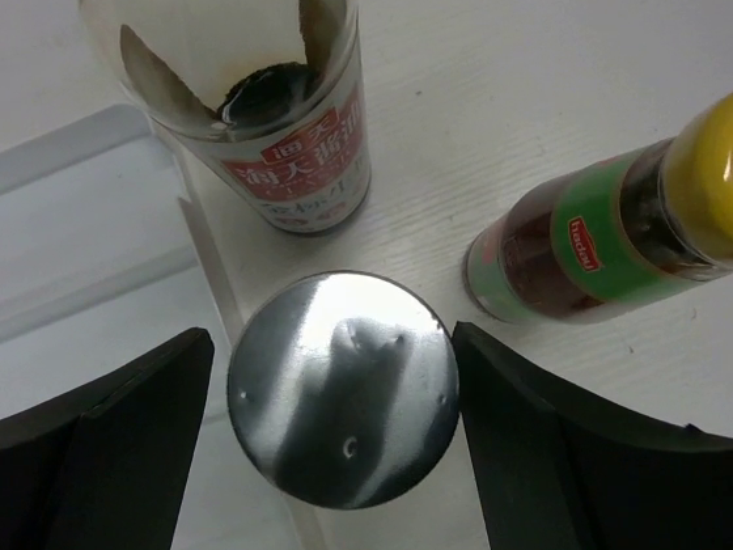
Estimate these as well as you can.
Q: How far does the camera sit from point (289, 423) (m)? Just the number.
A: 0.120
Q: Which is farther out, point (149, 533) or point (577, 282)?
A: point (577, 282)
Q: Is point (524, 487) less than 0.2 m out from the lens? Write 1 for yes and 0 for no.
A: 1
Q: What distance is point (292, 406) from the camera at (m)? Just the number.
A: 0.120
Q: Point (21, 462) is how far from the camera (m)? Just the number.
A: 0.063
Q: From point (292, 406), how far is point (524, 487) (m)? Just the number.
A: 0.054
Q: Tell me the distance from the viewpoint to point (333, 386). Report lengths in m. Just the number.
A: 0.120
